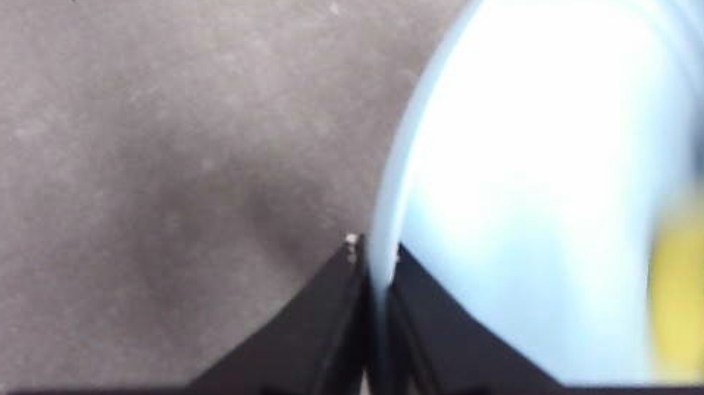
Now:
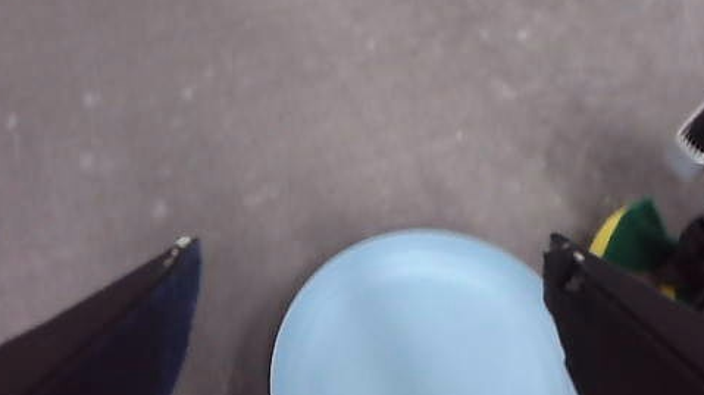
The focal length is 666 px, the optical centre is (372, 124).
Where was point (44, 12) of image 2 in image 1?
out of view
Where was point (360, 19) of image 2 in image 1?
out of view
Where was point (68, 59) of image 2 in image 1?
out of view
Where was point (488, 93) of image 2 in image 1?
out of view
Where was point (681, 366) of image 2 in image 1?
on the gripper
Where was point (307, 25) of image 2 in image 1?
out of view
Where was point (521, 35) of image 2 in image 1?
out of view
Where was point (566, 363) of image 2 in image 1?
on the gripper
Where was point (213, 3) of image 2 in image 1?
out of view
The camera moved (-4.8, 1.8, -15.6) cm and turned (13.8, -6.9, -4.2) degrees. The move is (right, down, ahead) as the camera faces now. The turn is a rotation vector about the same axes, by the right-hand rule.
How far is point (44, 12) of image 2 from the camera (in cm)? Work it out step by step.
Match in image 1: out of view, so can't triangulate
Depth ≈ 68.6 cm
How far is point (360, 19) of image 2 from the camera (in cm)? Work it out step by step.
Match in image 1: out of view, so can't triangulate
Depth ≈ 70.2 cm
